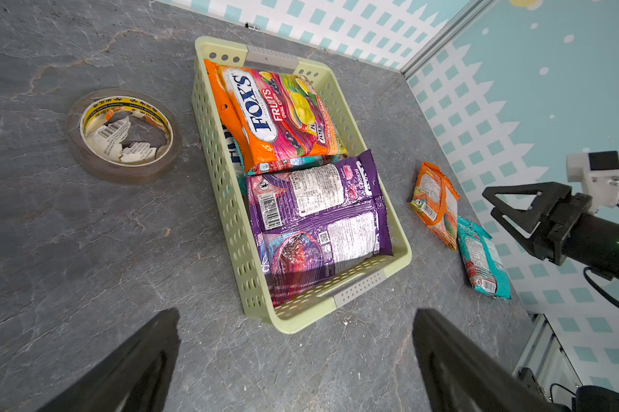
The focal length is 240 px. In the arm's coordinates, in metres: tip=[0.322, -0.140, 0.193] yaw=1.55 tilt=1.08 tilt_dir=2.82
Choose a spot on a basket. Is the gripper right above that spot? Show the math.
Basket: at (317, 302)
Where the gripper would land: (199, 334)
Gap right in the image ≈ 0.086 m
Gap up in the image ≈ 0.025 m
Image right, in the arm's axes = (cos(yaw), sin(yaw)) = (cos(1.55), sin(1.55)) = (0.021, 1.000)
Image up, in the arm's axes = (-sin(yaw), cos(yaw)) = (-1.000, 0.021)
Move = gap right · image right + gap up · image up = 0.086 · (0.021, 1.000) + 0.025 · (-1.000, 0.021) = (-0.023, 0.087) m
Goal = tip + move = (0.322, -0.140) + (-0.023, 0.087) = (0.299, -0.053) m
Length of the move = √((-0.023)² + 0.087²) = 0.090 m
Lined up (within 0.02 m)? 0.090 ≥ 0.02, so no
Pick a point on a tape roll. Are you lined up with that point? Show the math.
Tape roll: at (97, 102)
Where the gripper would land: (199, 334)
Gap right in the image ≈ -0.144 m
Gap up in the image ≈ 0.193 m
Image right, in the arm's axes = (cos(yaw), sin(yaw)) = (cos(1.55), sin(1.55)) = (0.021, 1.000)
Image up, in the arm's axes = (-sin(yaw), cos(yaw)) = (-1.000, 0.021)
Move = gap right · image right + gap up · image up = -0.144 · (0.021, 1.000) + 0.193 · (-1.000, 0.021) = (-0.196, -0.140) m
Goal = tip + move = (0.322, -0.140) + (-0.196, -0.140) = (0.126, -0.280) m
Length of the move = √((-0.196)² + (-0.140)²) = 0.241 m
Lined up (within 0.02 m)? 0.241 ≥ 0.02, so no
